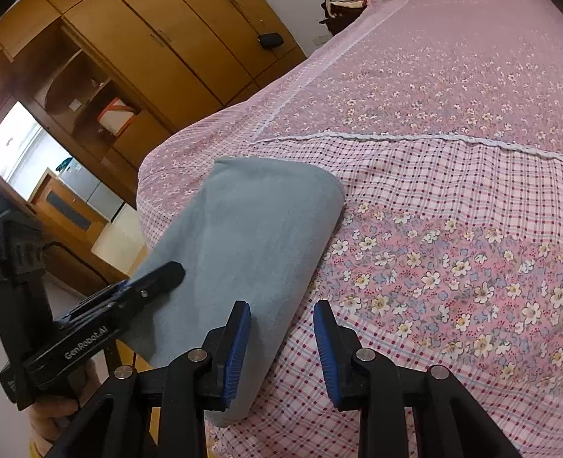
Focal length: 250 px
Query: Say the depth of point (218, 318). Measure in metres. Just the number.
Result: 0.150
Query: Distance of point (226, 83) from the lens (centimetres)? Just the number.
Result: 168.2
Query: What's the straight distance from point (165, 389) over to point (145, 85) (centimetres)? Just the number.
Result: 181.3
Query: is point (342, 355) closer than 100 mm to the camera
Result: yes
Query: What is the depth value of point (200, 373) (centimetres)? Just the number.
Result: 7.0
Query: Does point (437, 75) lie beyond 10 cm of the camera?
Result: yes
